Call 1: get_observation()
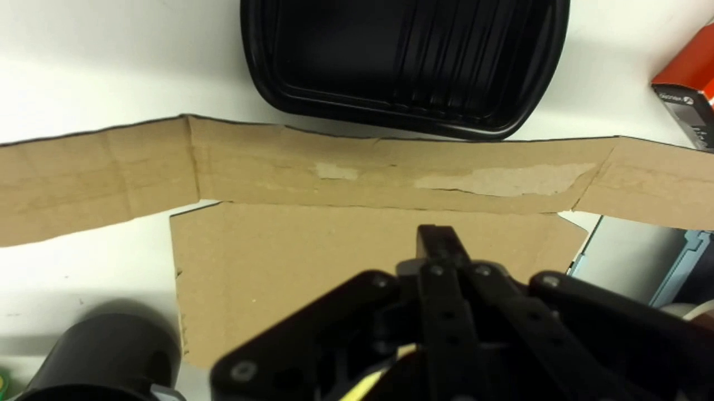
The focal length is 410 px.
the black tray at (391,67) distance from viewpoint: 34.5 cm.
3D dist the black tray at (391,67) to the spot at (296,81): 8.0 cm.
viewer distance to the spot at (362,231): 25.1 cm.
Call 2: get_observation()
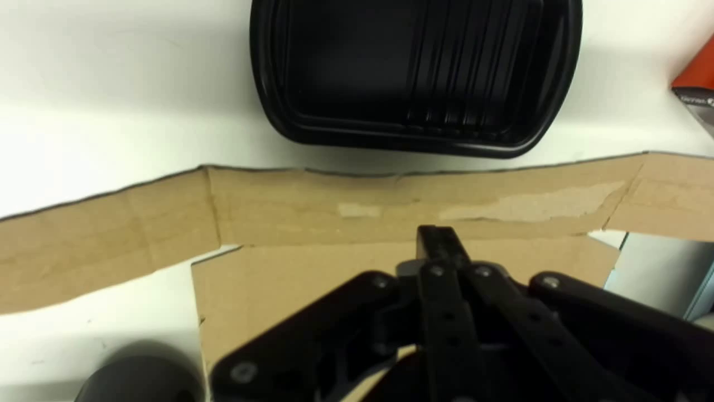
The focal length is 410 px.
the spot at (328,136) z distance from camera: 31.5 cm.
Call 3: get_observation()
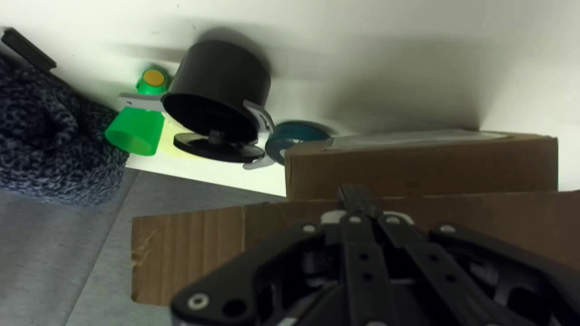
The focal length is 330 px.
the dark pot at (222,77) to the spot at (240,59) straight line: 3.7 cm.
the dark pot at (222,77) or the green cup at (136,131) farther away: The green cup.
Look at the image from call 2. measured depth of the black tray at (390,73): 33.5 cm.
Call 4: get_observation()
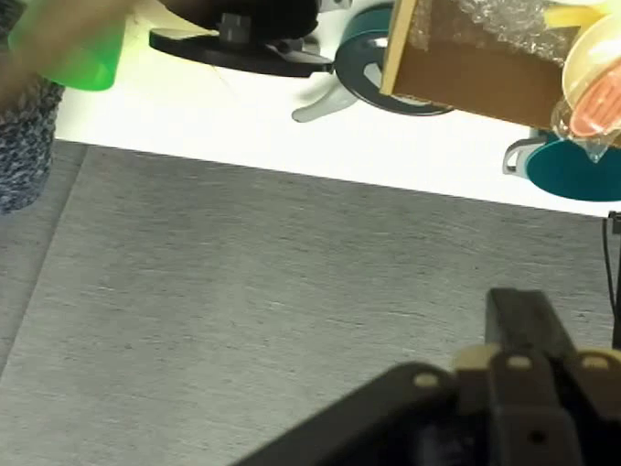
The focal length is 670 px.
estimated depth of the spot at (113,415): 105.4 cm.
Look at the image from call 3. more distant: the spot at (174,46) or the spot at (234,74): The spot at (174,46).
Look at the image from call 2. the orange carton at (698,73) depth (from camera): 36.2 cm.
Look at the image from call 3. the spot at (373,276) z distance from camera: 8.9 cm.
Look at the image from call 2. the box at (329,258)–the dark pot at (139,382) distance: 23.3 cm.
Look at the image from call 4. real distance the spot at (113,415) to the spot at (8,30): 64.1 cm.
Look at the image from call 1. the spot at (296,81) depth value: 33.5 cm.
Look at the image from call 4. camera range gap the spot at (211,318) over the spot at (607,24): 71.8 cm.
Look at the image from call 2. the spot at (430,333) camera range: 9.2 cm.
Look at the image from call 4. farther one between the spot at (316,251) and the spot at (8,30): The spot at (316,251).
